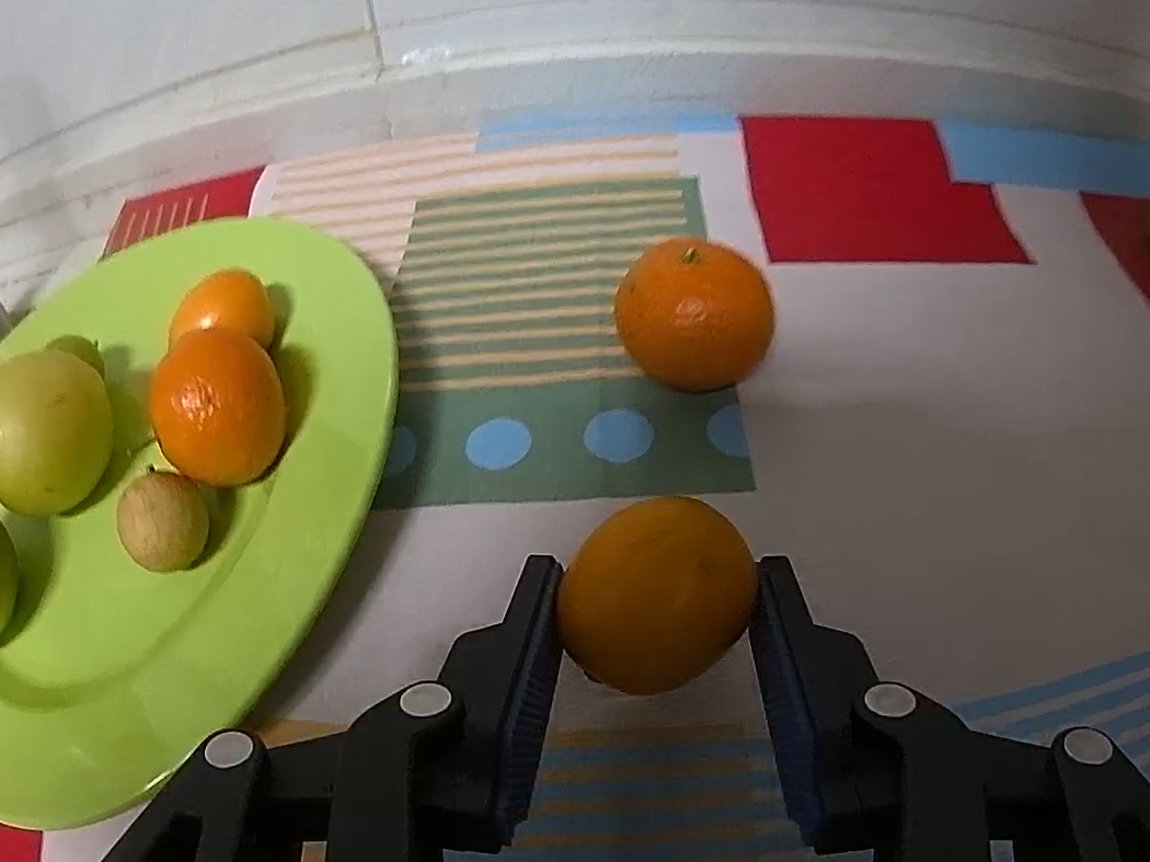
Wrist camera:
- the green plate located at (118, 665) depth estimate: 12 centimetres
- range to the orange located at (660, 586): 10 centimetres
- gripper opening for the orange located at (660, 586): 3 centimetres
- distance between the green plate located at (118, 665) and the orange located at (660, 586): 14 centimetres
